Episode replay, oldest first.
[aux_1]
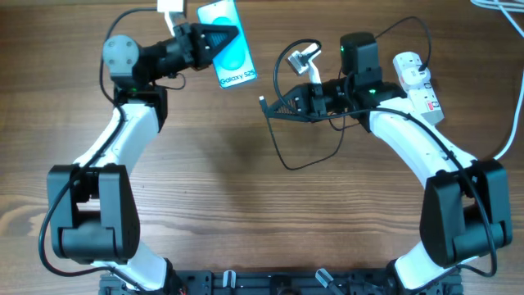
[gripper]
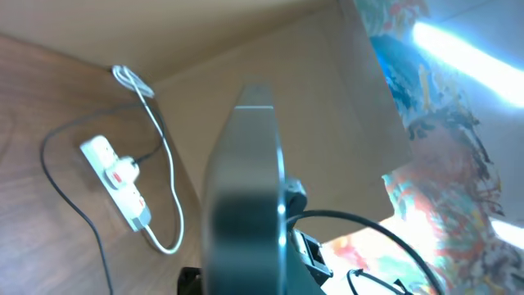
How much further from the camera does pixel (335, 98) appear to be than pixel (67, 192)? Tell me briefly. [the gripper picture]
Pixel (335, 98) is farther by 0.47 metres.
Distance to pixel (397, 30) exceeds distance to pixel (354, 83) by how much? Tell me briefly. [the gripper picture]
Pixel (397, 30) sits 1.30 metres further back.
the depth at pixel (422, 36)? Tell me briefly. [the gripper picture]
I'd say 2.15 metres.
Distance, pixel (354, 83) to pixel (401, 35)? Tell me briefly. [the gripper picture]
Just about 1.71 metres.
